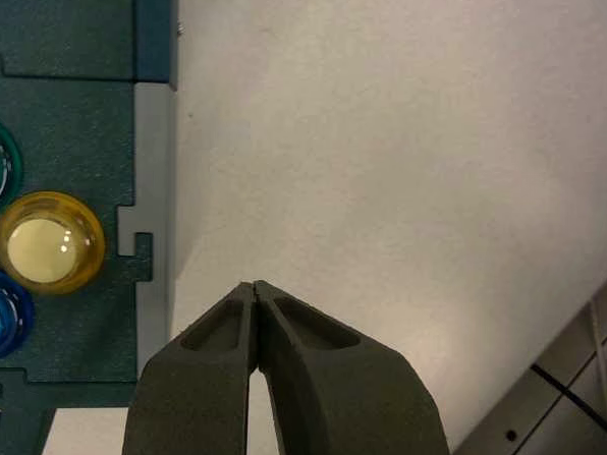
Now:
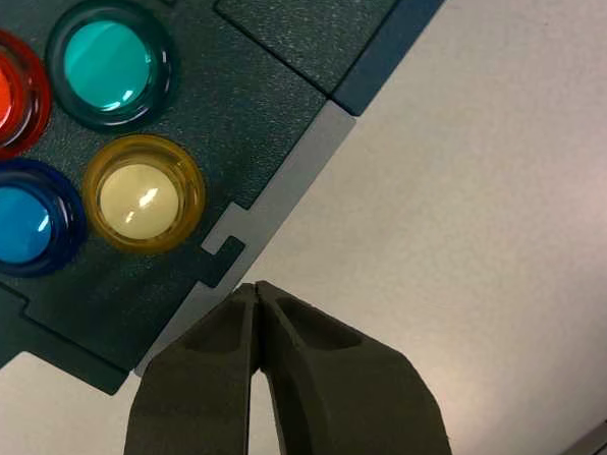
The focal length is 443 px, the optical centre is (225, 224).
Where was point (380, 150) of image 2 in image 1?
[224, 172]
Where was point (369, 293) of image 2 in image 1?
hidden
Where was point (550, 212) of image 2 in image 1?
[406, 201]
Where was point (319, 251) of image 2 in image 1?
[190, 276]
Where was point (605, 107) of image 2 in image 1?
[433, 95]
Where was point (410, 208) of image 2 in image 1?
[268, 220]
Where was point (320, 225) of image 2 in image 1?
[184, 251]
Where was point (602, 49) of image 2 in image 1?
[414, 43]
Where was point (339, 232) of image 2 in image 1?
[205, 255]
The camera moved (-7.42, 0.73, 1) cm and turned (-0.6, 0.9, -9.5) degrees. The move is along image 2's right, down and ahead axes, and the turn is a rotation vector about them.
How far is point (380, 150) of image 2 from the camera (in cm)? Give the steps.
In image 1: (224, 172)
Lens distortion: small
Corrected for the turn = (224, 172) rotated by (0.6, -0.9, 9.5) degrees = (226, 167)
Parallax in x = 226 - 380 = -154 px
Pixels from centre = 226 - 225 = 1 px
Depth = (focal length × move right - pixels from centre × move ahead) / parallax = (443 × (-7.42) - 1 × 1) / (-154) = (-3287.06 - 1) / (-154) = -3288.06 / (-154) = 21.4 cm
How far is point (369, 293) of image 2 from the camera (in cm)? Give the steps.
In image 1: hidden, so can't triangulate
Depth by eye ≈ 23.3 cm
